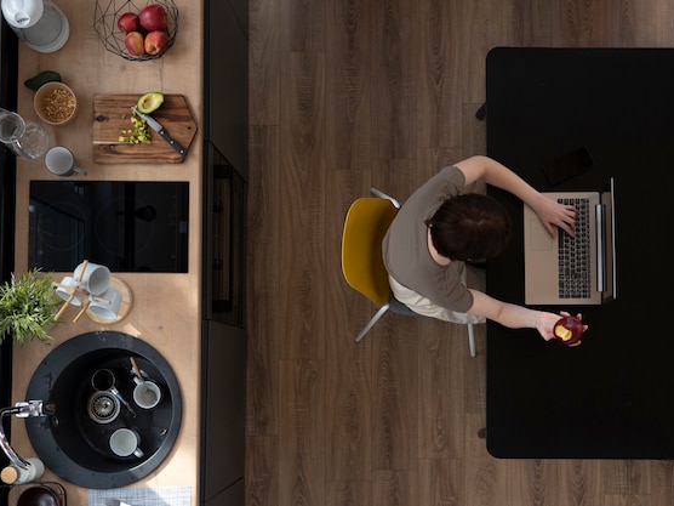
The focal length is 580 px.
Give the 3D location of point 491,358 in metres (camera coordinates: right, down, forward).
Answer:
(0.47, 0.32, 1.78)

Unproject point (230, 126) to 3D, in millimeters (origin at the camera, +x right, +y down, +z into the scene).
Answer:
(-428, -509, 2318)

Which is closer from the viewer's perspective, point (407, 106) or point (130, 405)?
point (130, 405)

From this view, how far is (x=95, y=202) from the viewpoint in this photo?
1875 millimetres

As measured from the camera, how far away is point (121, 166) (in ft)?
6.03

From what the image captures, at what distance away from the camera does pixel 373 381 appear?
8.67 ft

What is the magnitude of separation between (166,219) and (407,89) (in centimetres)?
142

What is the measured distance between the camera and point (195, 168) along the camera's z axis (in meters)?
1.85

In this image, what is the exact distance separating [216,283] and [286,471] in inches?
40.2

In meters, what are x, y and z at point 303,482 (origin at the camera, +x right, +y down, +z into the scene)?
(-0.15, 1.04, 2.61)

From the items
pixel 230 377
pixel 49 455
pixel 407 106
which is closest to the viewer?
pixel 49 455

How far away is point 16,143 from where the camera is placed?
67.7 inches

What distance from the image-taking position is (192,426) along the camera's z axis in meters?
1.77

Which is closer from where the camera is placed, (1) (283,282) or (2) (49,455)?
(2) (49,455)

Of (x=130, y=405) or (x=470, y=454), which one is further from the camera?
(x=470, y=454)

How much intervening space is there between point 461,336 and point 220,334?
1154mm

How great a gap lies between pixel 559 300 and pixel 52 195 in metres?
1.65

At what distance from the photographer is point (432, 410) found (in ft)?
8.66

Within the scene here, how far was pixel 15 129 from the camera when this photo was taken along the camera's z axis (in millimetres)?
1731

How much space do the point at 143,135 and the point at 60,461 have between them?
3.41 ft

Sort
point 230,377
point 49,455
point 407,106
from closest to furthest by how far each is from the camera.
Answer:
point 49,455 < point 230,377 < point 407,106

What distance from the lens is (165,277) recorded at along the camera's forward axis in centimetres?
183

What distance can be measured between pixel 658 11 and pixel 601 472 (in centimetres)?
219
